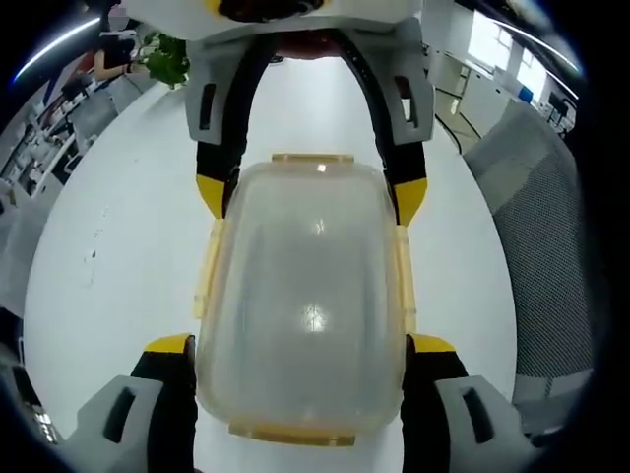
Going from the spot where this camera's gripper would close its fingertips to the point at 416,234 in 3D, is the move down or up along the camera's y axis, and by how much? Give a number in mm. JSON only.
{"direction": "up", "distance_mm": 55}

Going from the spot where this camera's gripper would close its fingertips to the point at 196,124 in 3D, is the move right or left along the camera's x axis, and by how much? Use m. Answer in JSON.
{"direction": "left", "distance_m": 0.061}

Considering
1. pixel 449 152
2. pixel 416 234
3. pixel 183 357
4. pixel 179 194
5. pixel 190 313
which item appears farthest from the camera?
pixel 449 152

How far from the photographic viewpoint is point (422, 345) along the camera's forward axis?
0.280 feet

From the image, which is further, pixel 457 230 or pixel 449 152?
pixel 449 152

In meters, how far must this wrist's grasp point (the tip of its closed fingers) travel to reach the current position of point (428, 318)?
0.11

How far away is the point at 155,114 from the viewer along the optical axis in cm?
40.1

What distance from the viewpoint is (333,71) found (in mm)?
432

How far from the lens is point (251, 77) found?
0.09 meters

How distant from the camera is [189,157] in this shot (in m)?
0.27

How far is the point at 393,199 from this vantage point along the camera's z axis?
117 millimetres

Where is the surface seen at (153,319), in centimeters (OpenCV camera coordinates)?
(-15.5, 8.1, 15.5)

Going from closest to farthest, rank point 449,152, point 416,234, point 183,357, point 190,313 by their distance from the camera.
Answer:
1. point 183,357
2. point 190,313
3. point 416,234
4. point 449,152

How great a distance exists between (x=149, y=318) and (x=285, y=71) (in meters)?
0.62

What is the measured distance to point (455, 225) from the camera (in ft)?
0.64

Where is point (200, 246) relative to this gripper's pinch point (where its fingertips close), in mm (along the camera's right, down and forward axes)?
(-107, -42, 68)

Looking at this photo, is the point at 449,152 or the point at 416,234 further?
the point at 449,152

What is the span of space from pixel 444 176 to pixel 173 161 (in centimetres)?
40.6

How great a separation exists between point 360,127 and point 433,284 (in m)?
0.25

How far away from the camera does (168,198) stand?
0.23 metres

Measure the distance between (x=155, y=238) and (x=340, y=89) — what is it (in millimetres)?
439

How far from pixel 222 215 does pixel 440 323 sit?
20.0 cm

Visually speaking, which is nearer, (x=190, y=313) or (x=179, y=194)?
(x=190, y=313)

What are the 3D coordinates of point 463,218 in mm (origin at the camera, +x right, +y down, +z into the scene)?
(187, -25, 200)

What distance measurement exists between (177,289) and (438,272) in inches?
9.98

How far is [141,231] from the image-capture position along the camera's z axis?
0.678 ft

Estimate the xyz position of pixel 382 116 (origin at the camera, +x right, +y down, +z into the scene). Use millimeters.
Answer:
(36, -59, 84)
